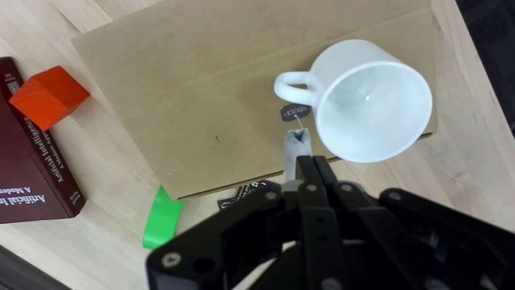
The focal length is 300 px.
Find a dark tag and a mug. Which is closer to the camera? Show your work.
Dark tag: at (294, 112), depth ≈ 30.3 cm
Mug: at (374, 108), depth ≈ 25.6 cm
Depths: 25.6 < 30.3
Closer to the camera: mug
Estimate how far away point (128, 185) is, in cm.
46.8
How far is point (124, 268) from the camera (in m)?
0.57
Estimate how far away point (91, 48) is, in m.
0.28
